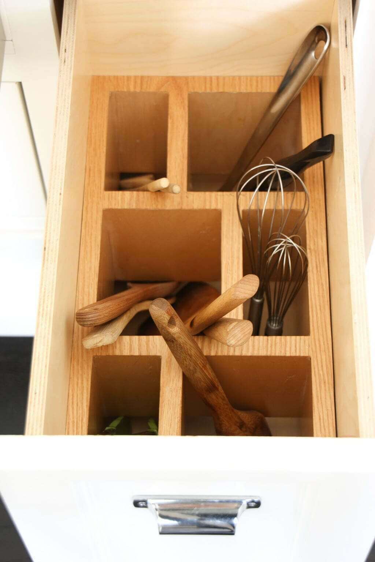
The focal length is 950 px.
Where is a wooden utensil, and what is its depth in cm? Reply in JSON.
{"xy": [203, 376], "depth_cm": 90.1}
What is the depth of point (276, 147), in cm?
109.6
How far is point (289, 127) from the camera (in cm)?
105.9
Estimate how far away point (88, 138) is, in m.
1.000
